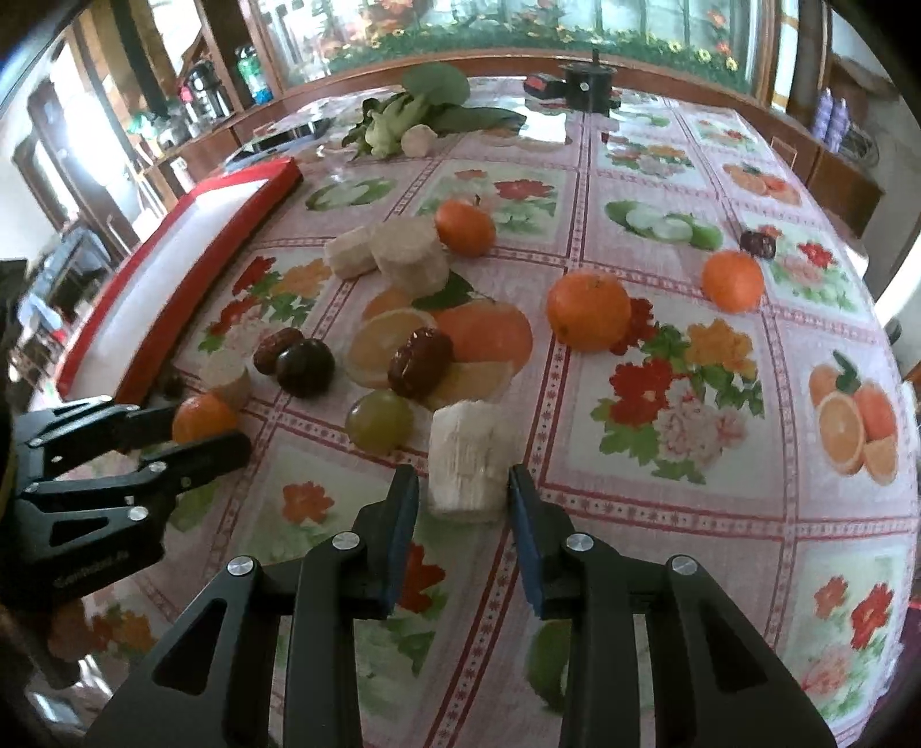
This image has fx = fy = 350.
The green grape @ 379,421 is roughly 0.025 metres across.
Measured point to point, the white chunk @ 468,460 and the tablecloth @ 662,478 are 0.078 metres apart.
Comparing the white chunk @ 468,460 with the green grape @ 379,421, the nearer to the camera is the white chunk.
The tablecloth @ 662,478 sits 0.118 metres from the camera.
